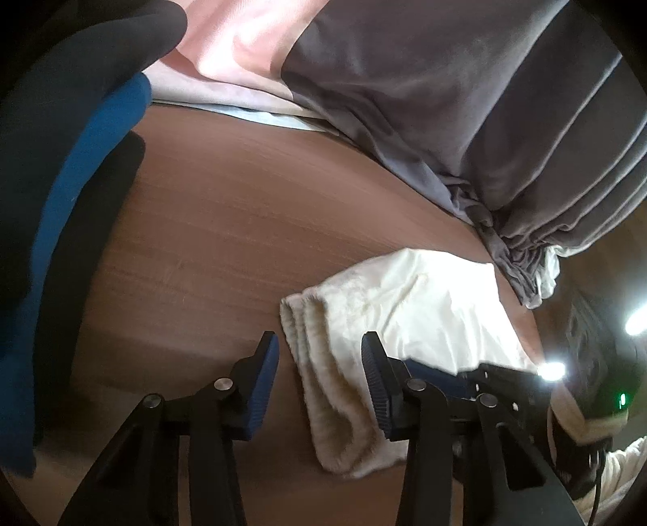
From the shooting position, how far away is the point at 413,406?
0.234 ft

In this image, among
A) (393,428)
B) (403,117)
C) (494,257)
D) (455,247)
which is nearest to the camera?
(393,428)

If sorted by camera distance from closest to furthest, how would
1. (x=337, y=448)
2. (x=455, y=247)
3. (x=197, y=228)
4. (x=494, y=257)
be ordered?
(x=337, y=448)
(x=197, y=228)
(x=455, y=247)
(x=494, y=257)

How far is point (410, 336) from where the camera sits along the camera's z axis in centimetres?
19.0

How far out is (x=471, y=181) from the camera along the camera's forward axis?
407 millimetres

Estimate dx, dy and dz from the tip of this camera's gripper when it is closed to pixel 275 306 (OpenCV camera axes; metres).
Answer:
(-0.028, -0.016, 0.023)

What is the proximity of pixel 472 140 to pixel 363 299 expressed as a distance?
1.228ft

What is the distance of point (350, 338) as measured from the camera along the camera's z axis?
15.1cm

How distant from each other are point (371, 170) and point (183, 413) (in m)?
0.343

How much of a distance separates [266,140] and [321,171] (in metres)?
0.070

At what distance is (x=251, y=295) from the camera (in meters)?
0.148

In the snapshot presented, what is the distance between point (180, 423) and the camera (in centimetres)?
6.2

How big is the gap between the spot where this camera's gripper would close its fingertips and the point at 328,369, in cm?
2.1

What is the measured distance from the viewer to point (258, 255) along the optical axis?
0.541 feet

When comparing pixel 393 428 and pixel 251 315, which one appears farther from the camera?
pixel 251 315

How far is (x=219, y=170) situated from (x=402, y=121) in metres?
0.267

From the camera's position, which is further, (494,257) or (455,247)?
(494,257)

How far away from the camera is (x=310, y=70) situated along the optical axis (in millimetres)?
223

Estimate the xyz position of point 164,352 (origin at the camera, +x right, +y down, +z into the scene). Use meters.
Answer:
(-0.081, 0.039, 0.106)

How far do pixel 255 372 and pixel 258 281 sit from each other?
3.09 inches

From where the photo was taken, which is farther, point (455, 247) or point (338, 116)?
point (455, 247)

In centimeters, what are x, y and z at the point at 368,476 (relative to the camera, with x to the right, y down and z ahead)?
(3.1, 13.1, 12.2)

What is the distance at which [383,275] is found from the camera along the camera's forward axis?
7.89 inches

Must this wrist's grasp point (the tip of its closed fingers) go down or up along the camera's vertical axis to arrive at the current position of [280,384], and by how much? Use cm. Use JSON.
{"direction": "down", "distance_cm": 2.7}

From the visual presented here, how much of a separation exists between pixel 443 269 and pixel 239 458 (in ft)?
0.848

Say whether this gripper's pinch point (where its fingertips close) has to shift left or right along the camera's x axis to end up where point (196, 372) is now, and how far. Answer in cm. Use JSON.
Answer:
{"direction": "left", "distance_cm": 6.4}

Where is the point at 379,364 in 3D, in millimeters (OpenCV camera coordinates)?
(23, 36, 94)
